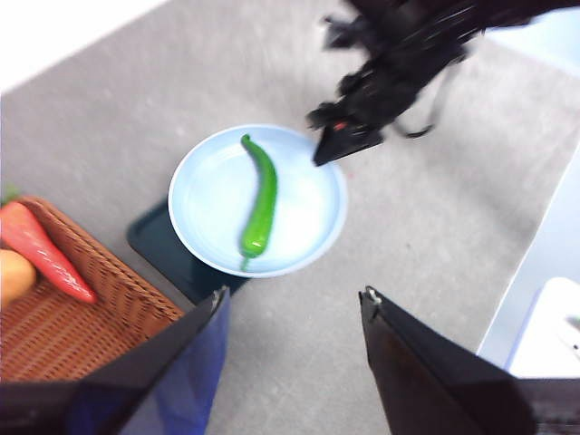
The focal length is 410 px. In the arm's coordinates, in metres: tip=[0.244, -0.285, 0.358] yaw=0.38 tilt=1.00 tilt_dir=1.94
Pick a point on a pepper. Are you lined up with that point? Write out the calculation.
Pepper: at (262, 195)
Going straight down, the gripper lands: below the image
Gap right in the image ≈ -0.033 m
Gap up in the image ≈ 0.238 m
Image right, in the arm's axes = (cos(yaw), sin(yaw)) = (cos(0.38), sin(0.38)) = (0.929, 0.371)
Image up, in the arm's axes = (-sin(yaw), cos(yaw)) = (-0.371, 0.929)
Move = gap right · image right + gap up · image up = -0.033 · (0.929, 0.371) + 0.238 · (-0.371, 0.929) = (-0.119, 0.209) m
New position = tip + move = (0.244, -0.285) + (-0.119, 0.209) = (0.125, -0.076) m
Length of the move = √((-0.119)² + 0.209²) = 0.241 m
Lined up (within 0.02 m)? 0.241 ≥ 0.02, so no
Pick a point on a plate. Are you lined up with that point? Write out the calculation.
Plate: at (308, 208)
Going straight down, the gripper lands: below the image
Gap right in the image ≈ 0.018 m
Gap up in the image ≈ 0.234 m
Image right, in the arm's axes = (cos(yaw), sin(yaw)) = (cos(0.38), sin(0.38)) = (0.929, 0.371)
Image up, in the arm's axes = (-sin(yaw), cos(yaw)) = (-0.371, 0.929)
Move = gap right · image right + gap up · image up = 0.018 · (0.929, 0.371) + 0.234 · (-0.371, 0.929) = (-0.070, 0.224) m
New position = tip + move = (0.244, -0.285) + (-0.070, 0.224) = (0.174, -0.061) m
Length of the move = √((-0.070)² + 0.224²) = 0.235 m
Lined up (within 0.02 m)? 0.235 ≥ 0.02, so no
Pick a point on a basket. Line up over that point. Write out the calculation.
Basket: at (81, 307)
Going straight down, the gripper lands: below the image
Gap right in the image ≈ -0.233 m
Gap up in the image ≈ 0.146 m
Image right, in the arm's axes = (cos(yaw), sin(yaw)) = (cos(0.38), sin(0.38)) = (0.929, 0.371)
Image up, in the arm's axes = (-sin(yaw), cos(yaw)) = (-0.371, 0.929)
Move = gap right · image right + gap up · image up = -0.233 · (0.929, 0.371) + 0.146 · (-0.371, 0.929) = (-0.271, 0.049) m
New position = tip + move = (0.244, -0.285) + (-0.271, 0.049) = (-0.027, -0.236) m
Length of the move = √((-0.271)² + 0.049²) = 0.275 m
Lined up to begin with (within 0.02 m)? 0.275 ≥ 0.02, so no
